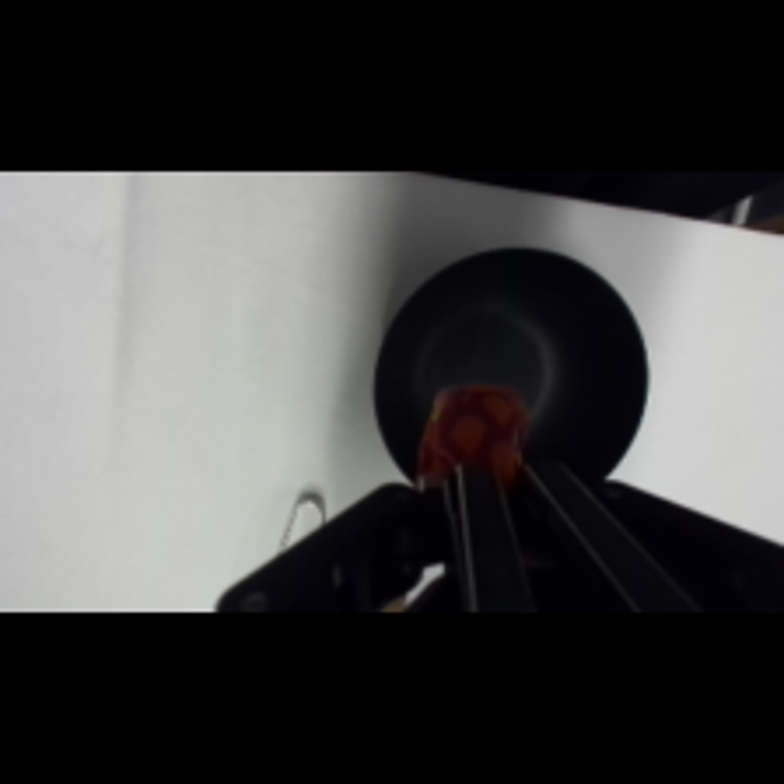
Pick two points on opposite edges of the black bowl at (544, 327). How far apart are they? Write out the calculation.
Actual span ≈ 17.5 cm
Edge pixels: (379, 363), (645, 363)
Span in pixels = 645 − 379 = 266 px
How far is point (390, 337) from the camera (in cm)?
26.1
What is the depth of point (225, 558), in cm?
34.3
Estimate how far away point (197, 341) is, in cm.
31.3
